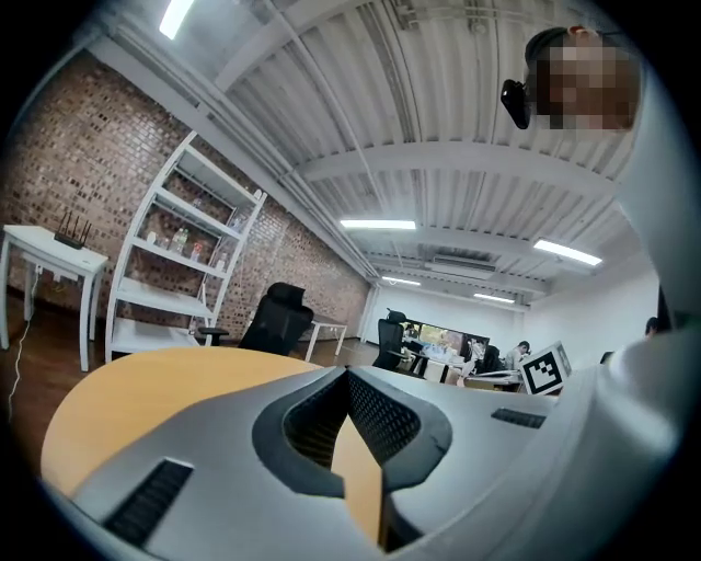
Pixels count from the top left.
> What is the distance between the camera and the point at [237, 334]?
2.16m
> What distance separates the point at [421, 201] from the camera?
2.32m
> Depth estimate for the point at [278, 207], please.
2.44m
> For this image, determine the depth of the point at [251, 380].
0.48m
